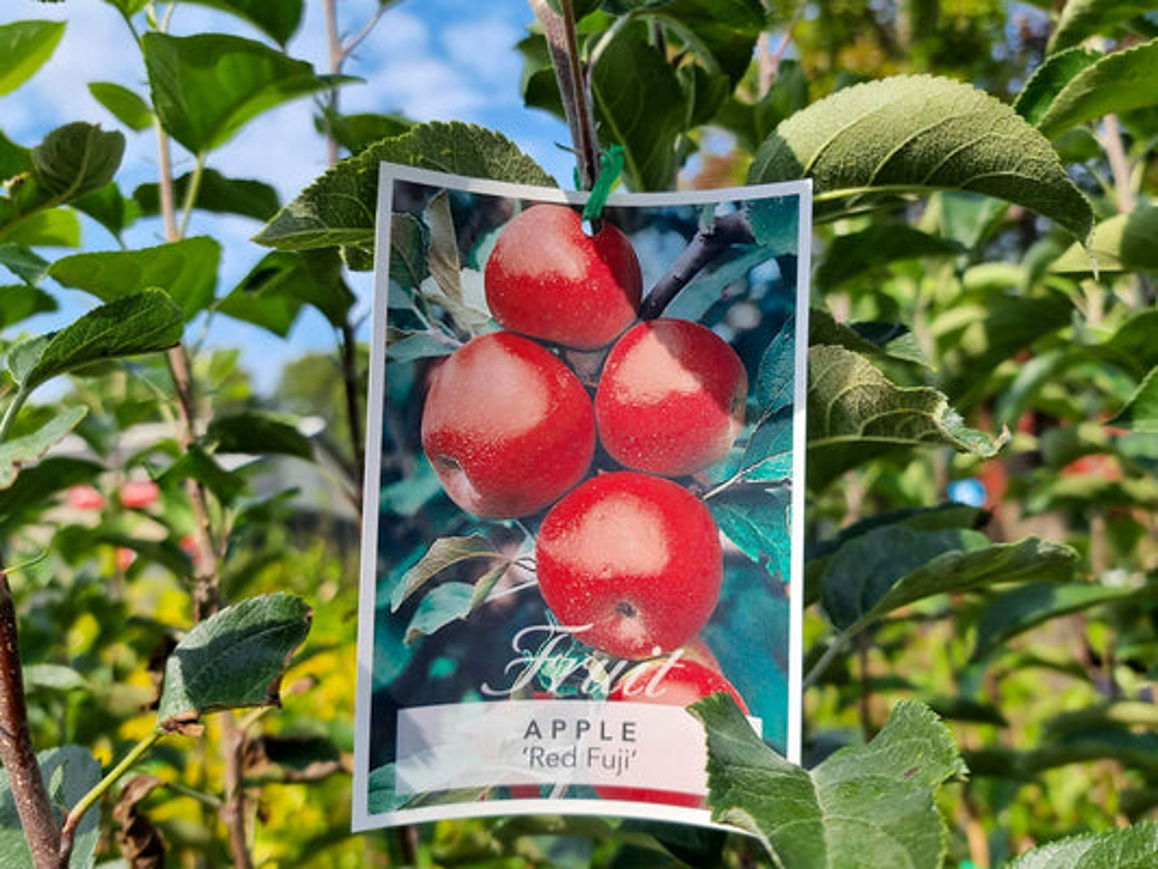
- distance the green leaf located at (x=922, y=150) and the spot at pixel (x=181, y=118)
Answer in mm. Number only.
= 210
- distance the spot at pixel (x=426, y=198) and the spot at pixel (x=507, y=672)
Answer in mm. Number only.
= 101
- distance the spot at pixel (x=483, y=461) and the printed apple photo located at (x=576, y=498)
Answer in mm. Number only.
= 22
- Which has the larger distance to the camera, the spot at pixel (x=181, y=118) or the spot at pixel (x=507, y=672)?
= spot at pixel (x=181, y=118)
